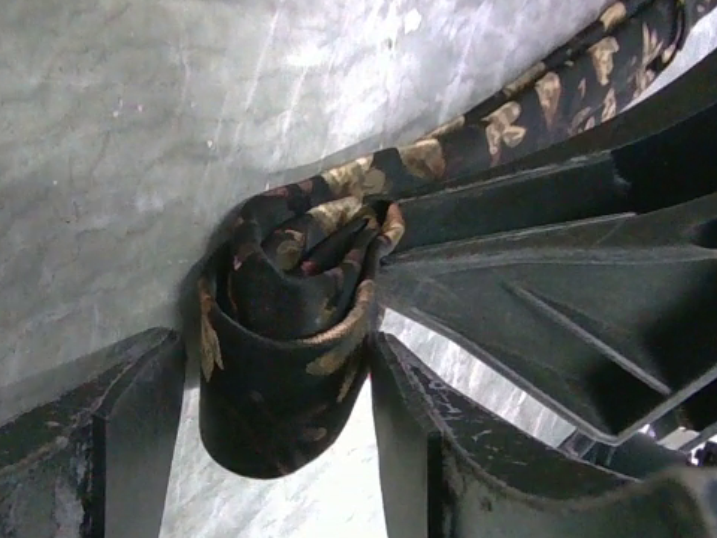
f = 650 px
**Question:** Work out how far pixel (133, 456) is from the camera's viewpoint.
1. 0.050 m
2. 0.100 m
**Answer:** 2.

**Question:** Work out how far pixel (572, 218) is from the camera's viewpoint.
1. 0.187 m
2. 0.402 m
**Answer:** 1.

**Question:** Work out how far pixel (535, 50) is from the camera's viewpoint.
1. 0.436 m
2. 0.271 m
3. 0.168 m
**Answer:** 2.

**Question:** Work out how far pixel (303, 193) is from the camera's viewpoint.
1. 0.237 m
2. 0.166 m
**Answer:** 2.

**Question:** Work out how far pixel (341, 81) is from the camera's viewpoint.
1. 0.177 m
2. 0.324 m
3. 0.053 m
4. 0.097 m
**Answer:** 1.

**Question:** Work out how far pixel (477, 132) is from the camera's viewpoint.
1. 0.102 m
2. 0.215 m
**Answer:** 2.

